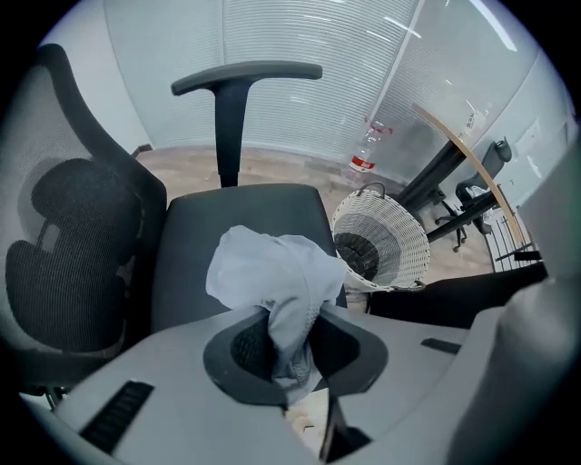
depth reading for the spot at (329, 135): 98.6 centimetres
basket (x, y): (399, 242)
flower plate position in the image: not visible
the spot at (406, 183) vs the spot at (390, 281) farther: the spot at (406, 183)
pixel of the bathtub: bathtub not visible
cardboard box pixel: not found
